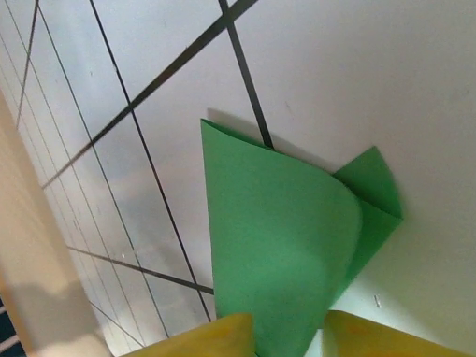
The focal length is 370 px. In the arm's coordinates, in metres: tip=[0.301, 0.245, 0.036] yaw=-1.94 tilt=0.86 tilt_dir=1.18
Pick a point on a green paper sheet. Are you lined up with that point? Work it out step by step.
Green paper sheet: at (295, 228)
Going straight down, the gripper lands at: (333, 298)
Offset right in the image ≈ -0.016 m
Offset up in the image ≈ 0.016 m
Image right, in the arm's axes = (cos(yaw), sin(yaw)) = (cos(-1.94), sin(-1.94)) = (-0.361, -0.933)
Image up, in the arm's axes = (-sin(yaw), cos(yaw)) = (0.933, -0.361)
Move = offset right · image right + offset up · image up = -0.016 · (-0.361, -0.933) + 0.016 · (0.933, -0.361) = (0.021, 0.009) m
New position = tip + move = (0.301, 0.245) + (0.021, 0.009) = (0.322, 0.254) m
Length of the move = √(0.021² + 0.009²) = 0.023 m
Lined up (within 0.02 m)? 0.023 ≥ 0.02, so no
